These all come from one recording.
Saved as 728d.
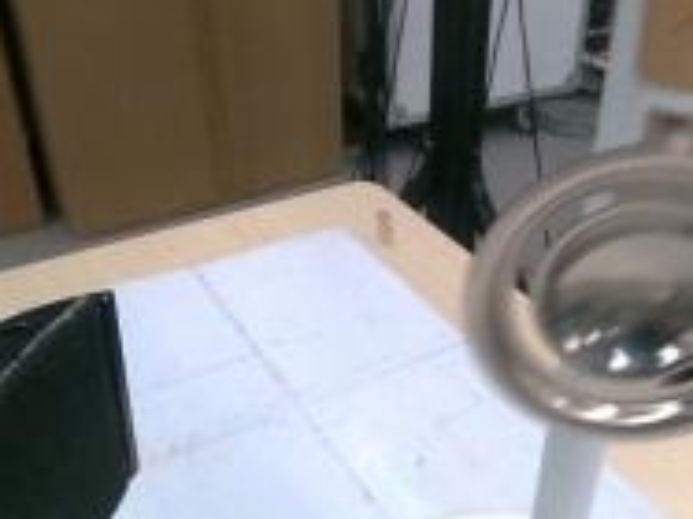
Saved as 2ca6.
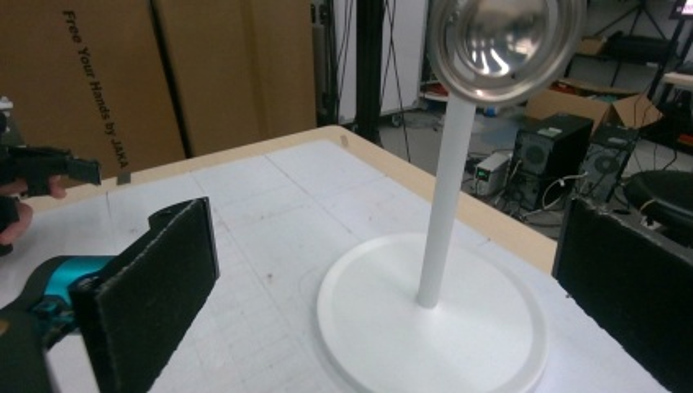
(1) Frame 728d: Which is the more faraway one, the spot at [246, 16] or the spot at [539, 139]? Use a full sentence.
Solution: When the spot at [246, 16] and the spot at [539, 139] are compared by camera distance, the farther is the spot at [539, 139].
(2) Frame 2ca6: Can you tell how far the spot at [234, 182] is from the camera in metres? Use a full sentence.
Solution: As far as I can tell, the spot at [234, 182] is 0.56 metres from the camera.
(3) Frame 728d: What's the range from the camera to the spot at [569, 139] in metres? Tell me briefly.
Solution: The depth of the spot at [569, 139] is 2.52 metres.
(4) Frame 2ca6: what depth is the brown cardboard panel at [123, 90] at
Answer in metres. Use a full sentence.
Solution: Seen from the camera, the brown cardboard panel at [123, 90] lies at a depth of 1.67 metres.
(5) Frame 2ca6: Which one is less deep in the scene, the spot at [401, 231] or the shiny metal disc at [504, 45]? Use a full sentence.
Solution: Comparing the spot at [401, 231] and the shiny metal disc at [504, 45], the smaller distance from the camera belongs to the shiny metal disc at [504, 45].
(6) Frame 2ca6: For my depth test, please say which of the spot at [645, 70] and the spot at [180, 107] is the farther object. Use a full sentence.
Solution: Between the spot at [645, 70] and the spot at [180, 107], the greater distance from the camera belongs to the spot at [645, 70].
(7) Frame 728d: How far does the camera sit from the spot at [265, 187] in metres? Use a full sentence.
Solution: The range from the camera to the spot at [265, 187] is 2.22 metres.
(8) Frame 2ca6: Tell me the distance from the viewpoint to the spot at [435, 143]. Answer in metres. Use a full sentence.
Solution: The camera sees the spot at [435, 143] at a depth of 2.36 metres.
